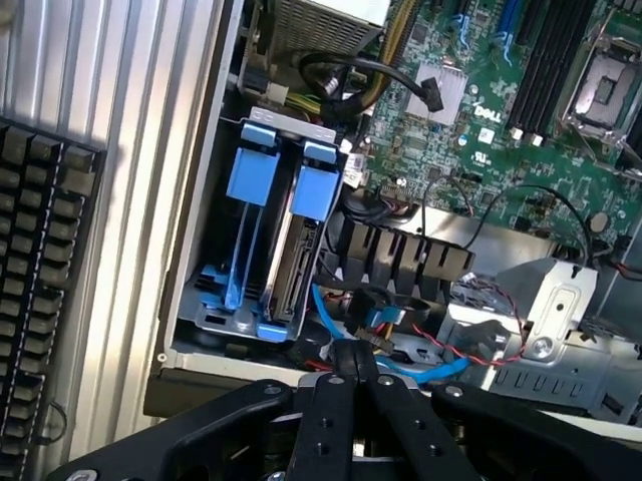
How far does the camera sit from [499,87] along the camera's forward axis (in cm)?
34.4

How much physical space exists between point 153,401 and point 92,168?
20.3 centimetres

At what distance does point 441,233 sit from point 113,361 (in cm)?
34.6

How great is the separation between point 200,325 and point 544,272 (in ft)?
0.856

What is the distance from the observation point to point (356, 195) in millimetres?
347

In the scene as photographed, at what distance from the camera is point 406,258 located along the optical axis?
29.3cm

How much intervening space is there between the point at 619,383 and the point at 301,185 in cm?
32.3

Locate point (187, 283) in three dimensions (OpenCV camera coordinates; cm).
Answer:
(-8.2, 2.4, 24.2)

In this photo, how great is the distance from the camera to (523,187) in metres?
0.372

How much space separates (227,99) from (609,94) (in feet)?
1.172

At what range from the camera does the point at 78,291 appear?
36.4cm

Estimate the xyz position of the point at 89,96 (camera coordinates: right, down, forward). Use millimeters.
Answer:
(-191, -123, 323)

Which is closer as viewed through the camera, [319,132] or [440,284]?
[319,132]

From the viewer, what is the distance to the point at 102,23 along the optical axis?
31.1 centimetres

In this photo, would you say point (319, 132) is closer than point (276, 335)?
Yes

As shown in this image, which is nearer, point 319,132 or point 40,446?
point 319,132

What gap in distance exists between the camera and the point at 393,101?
1.099 ft

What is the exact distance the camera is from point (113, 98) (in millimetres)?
326

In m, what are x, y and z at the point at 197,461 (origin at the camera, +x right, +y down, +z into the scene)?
(-0.027, 0.048, 0.086)

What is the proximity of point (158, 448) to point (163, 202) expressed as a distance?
30.4cm

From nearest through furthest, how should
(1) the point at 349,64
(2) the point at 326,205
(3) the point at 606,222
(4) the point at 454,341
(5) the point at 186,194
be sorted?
1. (5) the point at 186,194
2. (2) the point at 326,205
3. (1) the point at 349,64
4. (4) the point at 454,341
5. (3) the point at 606,222

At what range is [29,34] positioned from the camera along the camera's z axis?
306 mm

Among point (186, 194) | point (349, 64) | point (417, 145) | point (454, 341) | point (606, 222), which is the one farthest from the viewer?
point (606, 222)
